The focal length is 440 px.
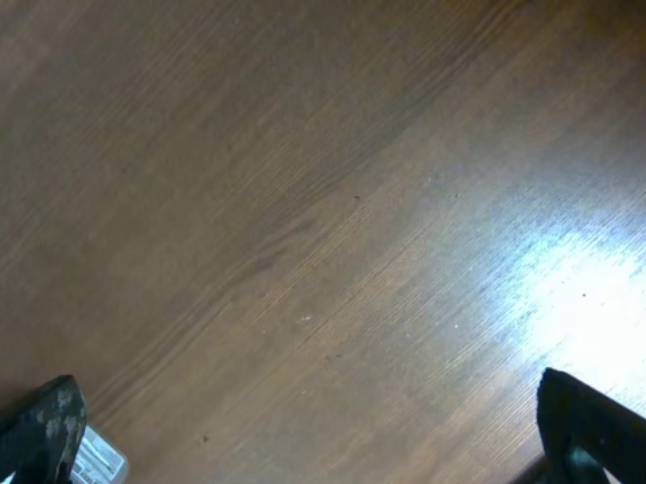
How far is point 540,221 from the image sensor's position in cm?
40.3

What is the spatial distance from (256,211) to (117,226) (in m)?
0.128

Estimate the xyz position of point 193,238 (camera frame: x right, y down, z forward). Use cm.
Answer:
(-11.9, -0.3, 39.1)

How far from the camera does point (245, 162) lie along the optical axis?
1.271 ft

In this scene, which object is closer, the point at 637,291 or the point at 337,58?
the point at 337,58

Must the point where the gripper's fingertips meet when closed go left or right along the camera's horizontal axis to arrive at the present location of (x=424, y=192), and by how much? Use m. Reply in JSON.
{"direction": "right", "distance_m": 0.097}

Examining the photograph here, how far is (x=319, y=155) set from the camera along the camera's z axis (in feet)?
1.278

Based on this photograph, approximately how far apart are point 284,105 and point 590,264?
0.309 meters

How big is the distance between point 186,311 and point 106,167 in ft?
0.492

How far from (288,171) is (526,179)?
0.212 meters

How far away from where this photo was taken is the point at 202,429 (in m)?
0.408

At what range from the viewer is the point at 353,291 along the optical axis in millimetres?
402

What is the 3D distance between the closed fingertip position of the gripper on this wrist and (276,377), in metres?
0.327

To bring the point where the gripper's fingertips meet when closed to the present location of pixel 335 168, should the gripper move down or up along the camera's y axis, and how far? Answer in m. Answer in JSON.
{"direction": "up", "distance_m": 0.100}

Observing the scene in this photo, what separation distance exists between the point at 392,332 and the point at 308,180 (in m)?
0.159

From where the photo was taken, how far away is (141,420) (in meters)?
0.405

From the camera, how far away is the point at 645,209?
0.405 metres

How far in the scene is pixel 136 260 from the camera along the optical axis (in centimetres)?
39.1

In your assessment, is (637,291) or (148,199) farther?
(637,291)

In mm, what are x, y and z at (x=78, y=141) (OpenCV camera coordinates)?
(-222, -91, 379)

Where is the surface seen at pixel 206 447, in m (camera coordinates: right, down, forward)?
(-0.112, 0.196, 0.410)

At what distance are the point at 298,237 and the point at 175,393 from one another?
7.41 inches

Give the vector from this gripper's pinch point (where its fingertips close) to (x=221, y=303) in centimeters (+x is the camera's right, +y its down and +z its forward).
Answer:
(-8.8, 2.2, 30.3)

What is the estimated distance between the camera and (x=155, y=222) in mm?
389

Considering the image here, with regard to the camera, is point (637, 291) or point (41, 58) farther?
point (637, 291)
